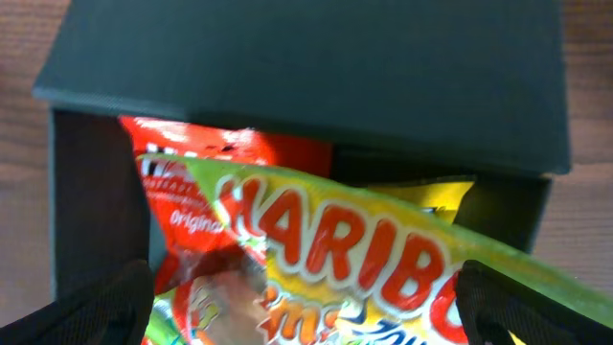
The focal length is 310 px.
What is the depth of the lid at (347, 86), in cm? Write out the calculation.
Actual size ~ 20.3 cm
Opposite edges: (34, 86), (563, 86)
Apparent size = 563 - 34 = 529 px
Depth = focal length * actual size / apparent size = 310 * 20.3 / 529 = 11.9 cm
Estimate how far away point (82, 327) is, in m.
0.066
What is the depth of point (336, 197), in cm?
10.2
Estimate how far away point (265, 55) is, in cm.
12.0
